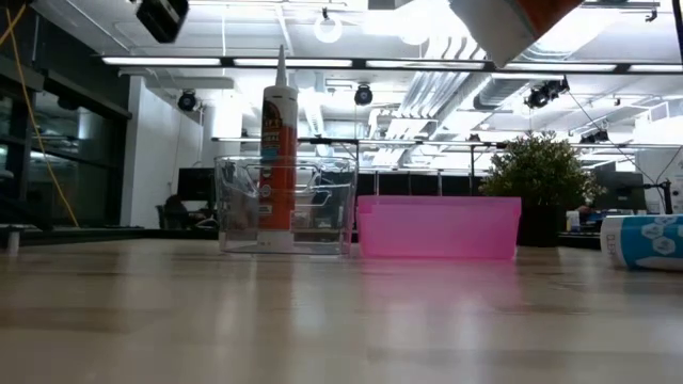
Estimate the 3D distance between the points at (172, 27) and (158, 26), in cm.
2.1
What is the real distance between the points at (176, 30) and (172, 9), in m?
0.022
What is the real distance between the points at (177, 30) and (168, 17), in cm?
1.8
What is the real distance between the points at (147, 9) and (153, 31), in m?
0.023
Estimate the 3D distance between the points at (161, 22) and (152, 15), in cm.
1.0
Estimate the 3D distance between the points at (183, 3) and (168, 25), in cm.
2.9
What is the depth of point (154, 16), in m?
0.315
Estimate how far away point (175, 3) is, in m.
0.357
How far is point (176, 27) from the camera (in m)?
0.343
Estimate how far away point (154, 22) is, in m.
0.322
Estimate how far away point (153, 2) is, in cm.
33.2
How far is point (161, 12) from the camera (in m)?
0.342
